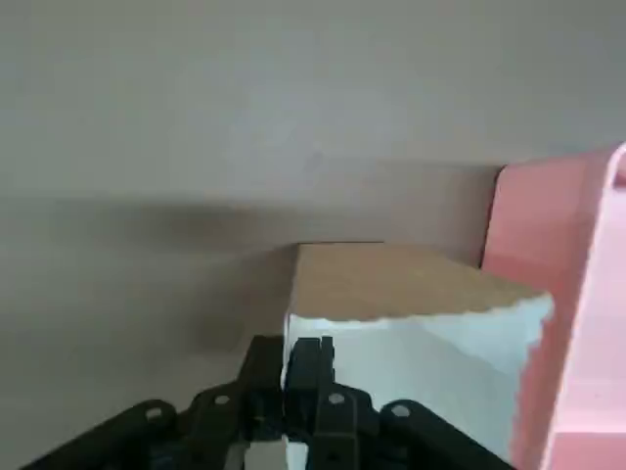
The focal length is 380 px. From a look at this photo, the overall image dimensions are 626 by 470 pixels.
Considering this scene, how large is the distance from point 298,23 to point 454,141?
0.441 ft

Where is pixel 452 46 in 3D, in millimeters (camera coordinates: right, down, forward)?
(95, -134, 262)

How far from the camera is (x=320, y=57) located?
0.250 meters

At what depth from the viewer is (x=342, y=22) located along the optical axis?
248mm

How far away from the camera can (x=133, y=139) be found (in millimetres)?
242

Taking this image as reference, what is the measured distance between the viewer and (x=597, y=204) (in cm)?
18.7

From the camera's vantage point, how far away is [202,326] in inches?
10.59

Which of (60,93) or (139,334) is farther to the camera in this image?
(139,334)

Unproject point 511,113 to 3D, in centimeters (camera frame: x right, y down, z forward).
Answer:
(14.3, -9.3, 27.6)

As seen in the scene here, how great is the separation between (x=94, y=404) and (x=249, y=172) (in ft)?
0.651

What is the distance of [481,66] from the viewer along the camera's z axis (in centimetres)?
26.7

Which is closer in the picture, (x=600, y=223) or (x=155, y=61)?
(x=600, y=223)

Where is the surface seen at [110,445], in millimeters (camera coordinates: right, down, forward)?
(-47, 47, 86)

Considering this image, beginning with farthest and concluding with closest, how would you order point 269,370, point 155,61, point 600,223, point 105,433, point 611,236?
1. point 611,236
2. point 155,61
3. point 600,223
4. point 269,370
5. point 105,433

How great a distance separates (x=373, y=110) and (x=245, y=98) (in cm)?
8.7

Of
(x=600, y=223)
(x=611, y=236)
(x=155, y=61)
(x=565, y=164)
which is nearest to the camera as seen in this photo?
(x=600, y=223)

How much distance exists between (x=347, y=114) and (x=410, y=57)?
5.8 centimetres

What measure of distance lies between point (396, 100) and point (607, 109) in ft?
0.554

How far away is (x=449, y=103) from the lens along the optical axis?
0.268m

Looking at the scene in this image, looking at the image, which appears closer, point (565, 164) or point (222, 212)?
point (565, 164)

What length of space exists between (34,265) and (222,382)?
0.487 ft

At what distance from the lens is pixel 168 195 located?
25.1cm

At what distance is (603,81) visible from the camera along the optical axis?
28.3 cm
